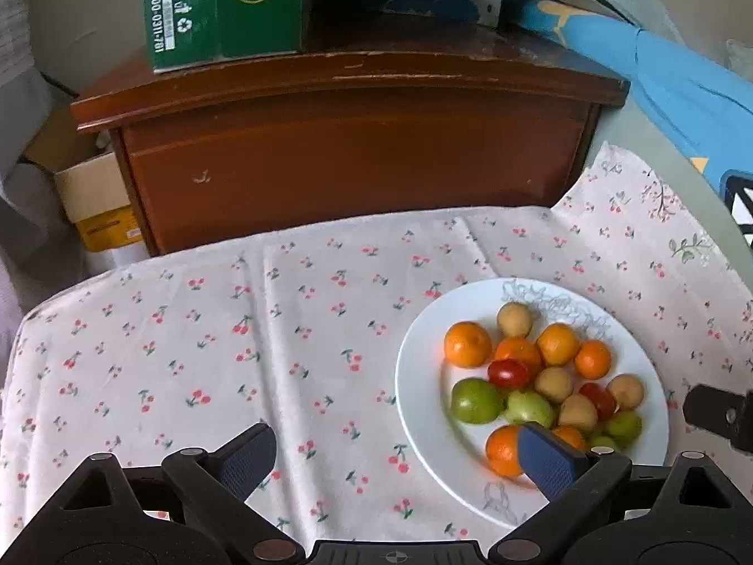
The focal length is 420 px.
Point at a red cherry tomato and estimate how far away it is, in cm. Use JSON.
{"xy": [507, 374], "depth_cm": 25.0}
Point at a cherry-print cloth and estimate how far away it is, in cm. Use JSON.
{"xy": [160, 356], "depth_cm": 27.2}
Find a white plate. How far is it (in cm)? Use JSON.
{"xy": [448, 447], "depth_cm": 23.7}
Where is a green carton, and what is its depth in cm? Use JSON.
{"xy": [218, 0], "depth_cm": 19.2}
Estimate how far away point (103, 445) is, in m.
0.22
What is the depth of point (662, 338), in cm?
31.9
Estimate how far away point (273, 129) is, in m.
0.29
